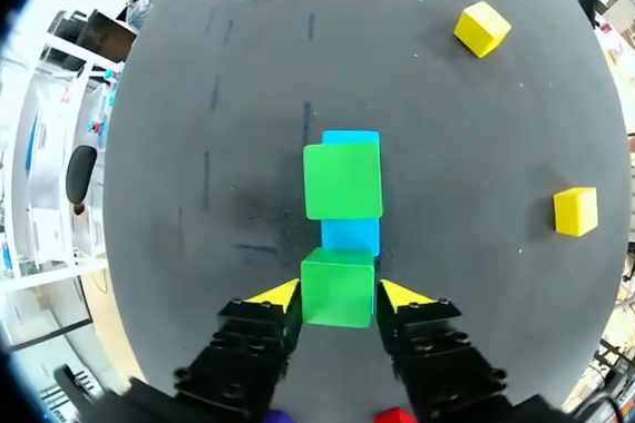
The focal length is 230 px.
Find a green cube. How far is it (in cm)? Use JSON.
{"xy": [342, 171], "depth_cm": 8.9}
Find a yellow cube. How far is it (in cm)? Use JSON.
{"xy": [482, 28], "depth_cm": 10.8}
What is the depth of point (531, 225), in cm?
13.0
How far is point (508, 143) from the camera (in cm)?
13.4
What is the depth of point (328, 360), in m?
0.15
